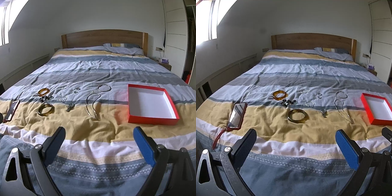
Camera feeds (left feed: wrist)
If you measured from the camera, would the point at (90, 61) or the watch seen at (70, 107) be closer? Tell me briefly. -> the watch seen at (70, 107)
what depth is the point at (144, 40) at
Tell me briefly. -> The point at (144, 40) sits about 145.9 cm away.
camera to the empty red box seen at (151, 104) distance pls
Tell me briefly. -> 35.6 cm, roughly.
